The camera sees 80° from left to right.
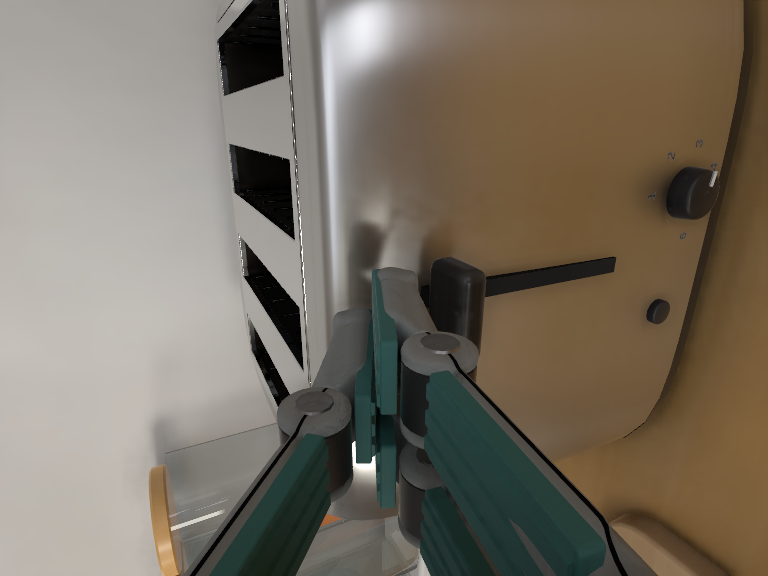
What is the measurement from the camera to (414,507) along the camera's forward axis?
0.09 meters

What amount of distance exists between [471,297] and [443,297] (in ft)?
0.04

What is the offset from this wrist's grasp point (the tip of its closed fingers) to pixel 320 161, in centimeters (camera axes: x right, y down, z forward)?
(-1.8, -6.2, 2.0)

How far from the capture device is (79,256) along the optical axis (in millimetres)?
393

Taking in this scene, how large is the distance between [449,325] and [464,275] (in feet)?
0.06

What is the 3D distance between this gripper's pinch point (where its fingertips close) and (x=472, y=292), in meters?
0.04

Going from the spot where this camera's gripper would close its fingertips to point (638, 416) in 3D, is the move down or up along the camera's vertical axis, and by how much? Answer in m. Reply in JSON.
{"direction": "down", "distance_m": 0.056}

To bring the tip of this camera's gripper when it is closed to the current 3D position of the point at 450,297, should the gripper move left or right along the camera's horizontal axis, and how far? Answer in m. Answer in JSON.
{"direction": "right", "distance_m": 0.024}

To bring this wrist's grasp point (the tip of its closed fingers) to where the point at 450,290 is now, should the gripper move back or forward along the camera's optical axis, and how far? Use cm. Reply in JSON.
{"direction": "forward", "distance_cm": 1.9}

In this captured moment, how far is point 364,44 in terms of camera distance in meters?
0.14

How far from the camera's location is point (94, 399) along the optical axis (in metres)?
0.43

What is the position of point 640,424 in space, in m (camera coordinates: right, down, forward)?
(0.158, 0.084, 0.280)

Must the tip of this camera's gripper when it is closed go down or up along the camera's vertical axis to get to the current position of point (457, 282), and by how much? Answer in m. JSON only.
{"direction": "up", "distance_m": 0.022}

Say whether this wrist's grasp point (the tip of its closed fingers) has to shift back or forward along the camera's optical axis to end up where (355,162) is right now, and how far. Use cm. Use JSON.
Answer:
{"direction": "forward", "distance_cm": 2.0}

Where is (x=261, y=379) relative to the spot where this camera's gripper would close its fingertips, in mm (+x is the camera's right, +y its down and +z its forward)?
(-87, 46, 202)

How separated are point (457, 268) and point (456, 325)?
0.02 meters

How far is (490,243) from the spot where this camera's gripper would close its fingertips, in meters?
0.07

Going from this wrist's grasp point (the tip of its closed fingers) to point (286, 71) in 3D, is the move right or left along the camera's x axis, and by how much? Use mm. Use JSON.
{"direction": "left", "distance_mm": 32}

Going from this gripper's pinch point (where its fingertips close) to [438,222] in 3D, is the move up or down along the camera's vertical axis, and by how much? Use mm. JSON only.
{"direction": "up", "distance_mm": 44}

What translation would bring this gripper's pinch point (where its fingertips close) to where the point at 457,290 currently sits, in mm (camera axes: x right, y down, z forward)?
(26, -19, 16)
